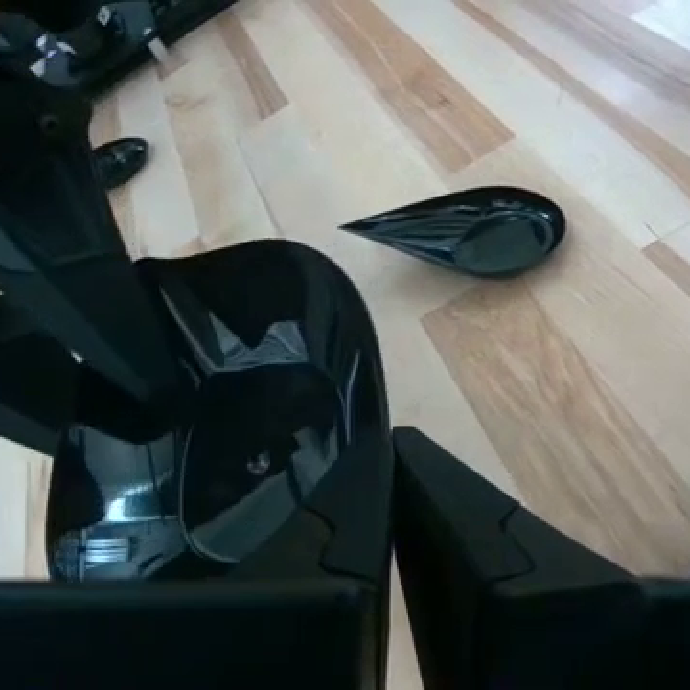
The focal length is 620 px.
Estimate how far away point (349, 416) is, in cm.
13.4
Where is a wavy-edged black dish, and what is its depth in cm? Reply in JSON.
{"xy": [482, 230], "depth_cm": 27.8}
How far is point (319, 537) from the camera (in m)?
0.066
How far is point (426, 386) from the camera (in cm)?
26.0
